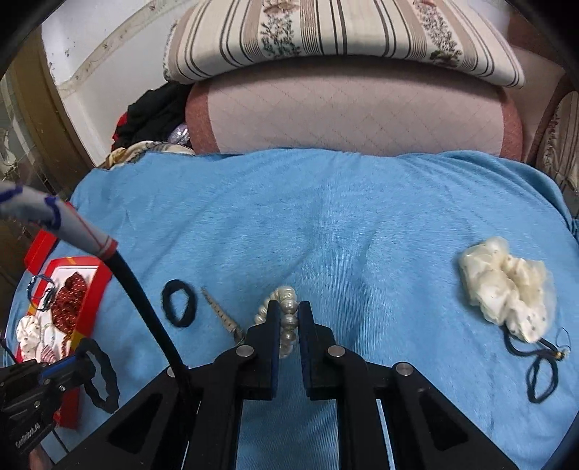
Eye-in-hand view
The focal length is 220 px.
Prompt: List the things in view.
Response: Blue cloth, black hair ties, cream scrunchie, pearly beads, red box, cushions, black gripper.

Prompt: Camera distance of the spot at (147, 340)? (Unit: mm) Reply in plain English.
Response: 186 millimeters from the camera.

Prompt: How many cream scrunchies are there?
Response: There is one cream scrunchie.

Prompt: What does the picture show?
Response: A black gripper reaches over a blue cloth-covered surface with hair ties, a pearly beaded item and a red box of accessories, with cushions behind.

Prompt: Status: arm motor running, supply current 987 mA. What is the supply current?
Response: The supply current is 987 mA.

